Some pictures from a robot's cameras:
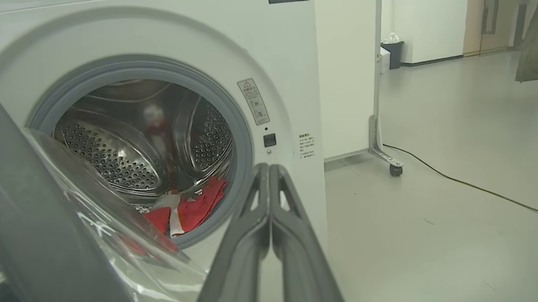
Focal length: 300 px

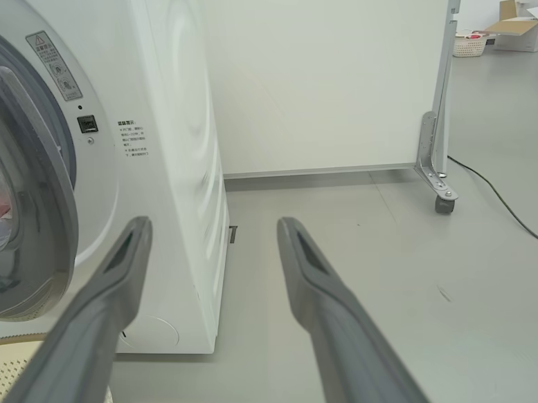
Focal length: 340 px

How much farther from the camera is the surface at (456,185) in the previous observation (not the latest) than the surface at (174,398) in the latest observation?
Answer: 54.2 cm
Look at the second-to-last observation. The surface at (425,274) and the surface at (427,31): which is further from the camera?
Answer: the surface at (427,31)
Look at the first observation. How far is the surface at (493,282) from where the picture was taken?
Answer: 70.7 cm
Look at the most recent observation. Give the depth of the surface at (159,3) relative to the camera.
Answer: 36.5 cm
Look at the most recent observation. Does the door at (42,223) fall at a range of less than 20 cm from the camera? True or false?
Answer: false
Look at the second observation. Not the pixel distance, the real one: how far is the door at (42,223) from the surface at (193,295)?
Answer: 25.7 cm
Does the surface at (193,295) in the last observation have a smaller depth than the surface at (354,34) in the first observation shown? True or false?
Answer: true
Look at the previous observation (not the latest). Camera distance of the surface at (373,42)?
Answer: 107.4 cm
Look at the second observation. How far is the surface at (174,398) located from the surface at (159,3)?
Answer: 55.7 cm
